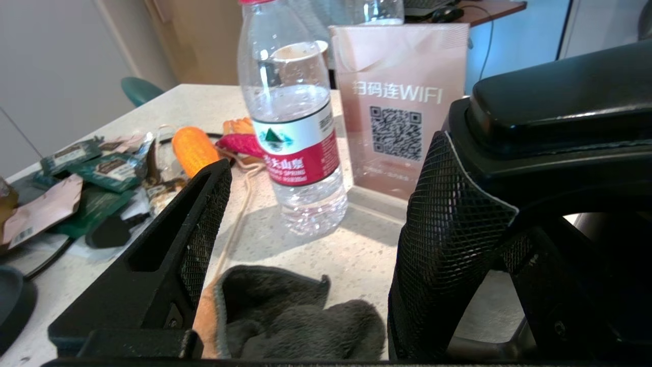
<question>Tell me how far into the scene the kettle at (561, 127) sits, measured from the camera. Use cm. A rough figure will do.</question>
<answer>6 cm.</answer>
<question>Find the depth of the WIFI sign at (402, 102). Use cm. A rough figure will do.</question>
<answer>25 cm.</answer>
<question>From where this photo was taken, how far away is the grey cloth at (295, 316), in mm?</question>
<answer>207 mm.</answer>
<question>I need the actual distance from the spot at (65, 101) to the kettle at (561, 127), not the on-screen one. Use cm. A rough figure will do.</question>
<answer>189 cm.</answer>
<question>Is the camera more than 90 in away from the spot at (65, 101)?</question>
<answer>Nope.</answer>
